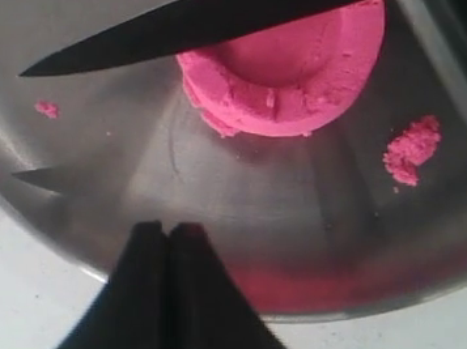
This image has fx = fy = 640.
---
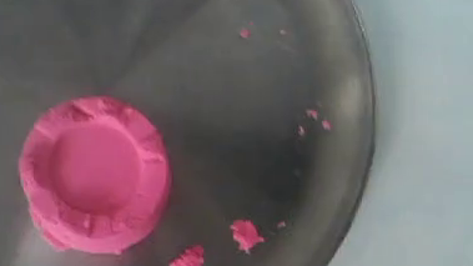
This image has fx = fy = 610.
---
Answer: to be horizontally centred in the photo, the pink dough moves right.
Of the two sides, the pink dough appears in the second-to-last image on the right.
